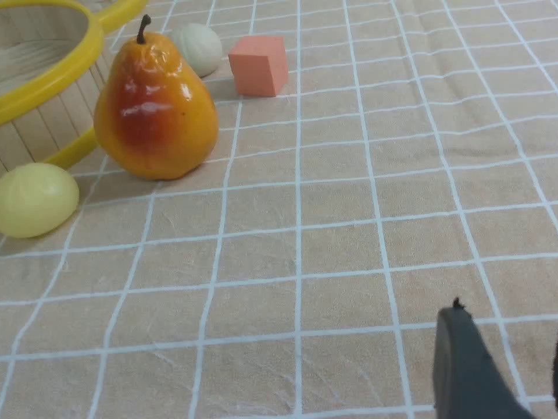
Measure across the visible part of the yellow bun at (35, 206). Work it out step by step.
Actual span ≈ 4.4 cm
Edge pixels: (14, 169), (50, 231)
Span in the image = sqrt((50 - 14)^2 + (231 - 169)^2) = 72 px
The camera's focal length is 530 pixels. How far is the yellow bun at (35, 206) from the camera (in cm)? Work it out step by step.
Distance from the camera = focal length * actual span / span in the image = 530 * 4.4 / 72 = 32.4 cm
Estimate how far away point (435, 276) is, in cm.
27.4
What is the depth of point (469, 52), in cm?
44.0
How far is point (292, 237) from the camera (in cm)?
31.0
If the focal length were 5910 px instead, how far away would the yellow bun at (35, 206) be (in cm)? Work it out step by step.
Distance from the camera = focal length * actual span / span in the image = 5910 * 4.4 / 72 = 361.2 cm
